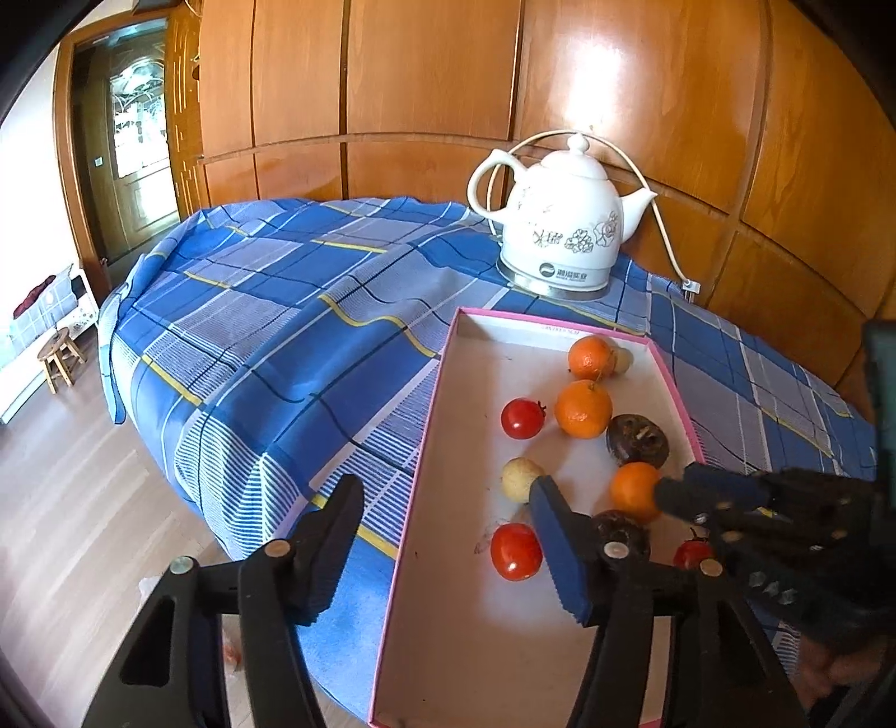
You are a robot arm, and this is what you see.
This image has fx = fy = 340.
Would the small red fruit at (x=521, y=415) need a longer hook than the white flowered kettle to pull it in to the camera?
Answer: No
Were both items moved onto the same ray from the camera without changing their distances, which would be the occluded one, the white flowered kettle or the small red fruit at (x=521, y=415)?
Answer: The white flowered kettle
